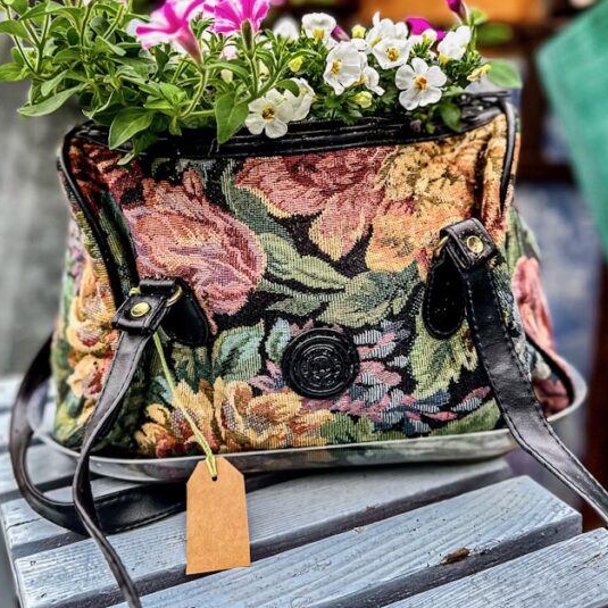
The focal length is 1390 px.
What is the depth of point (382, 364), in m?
0.971
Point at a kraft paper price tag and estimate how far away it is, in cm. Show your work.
Pixel: (217, 519)
Opposite edges: (216, 572), (218, 456)
Span in pixels = √((218 − 216)² + (572 − 456)²) = 116 px
True span ≈ 7.7 cm
Distance = focal length × true span ÷ span in pixels = 1390 × 7.7 ÷ 116 = 92.3 cm
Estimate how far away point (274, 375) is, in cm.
96.5
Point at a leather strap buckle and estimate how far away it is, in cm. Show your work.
Pixel: (147, 305)
Opposite edges: (118, 329), (176, 281)
Span in pixels = √((176 − 118)² + (329 − 281)²) = 75 px
True span ≈ 5.1 cm
Distance = focal length × true span ÷ span in pixels = 1390 × 5.1 ÷ 75 = 94.5 cm
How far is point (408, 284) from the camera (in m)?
0.965
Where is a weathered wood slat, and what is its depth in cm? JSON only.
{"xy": [298, 593], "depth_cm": 87.9}
